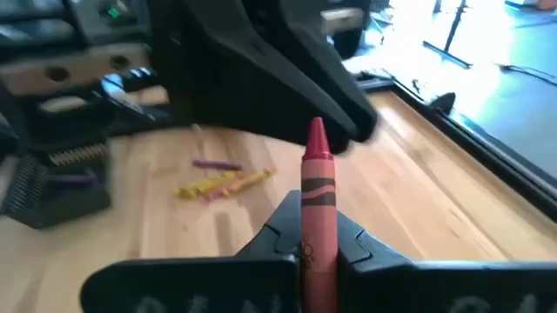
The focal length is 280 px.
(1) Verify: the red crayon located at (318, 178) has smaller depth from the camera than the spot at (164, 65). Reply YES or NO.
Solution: YES.
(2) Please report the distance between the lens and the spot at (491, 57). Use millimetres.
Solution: Around 2853 millimetres.
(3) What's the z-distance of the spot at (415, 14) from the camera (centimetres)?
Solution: Around 341.3 centimetres.
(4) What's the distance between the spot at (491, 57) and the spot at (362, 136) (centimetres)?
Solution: Around 360.0 centimetres.
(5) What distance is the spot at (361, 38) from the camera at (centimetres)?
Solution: Around 17.9 centimetres.
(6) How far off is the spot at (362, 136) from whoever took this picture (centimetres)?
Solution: Around 9.2 centimetres.
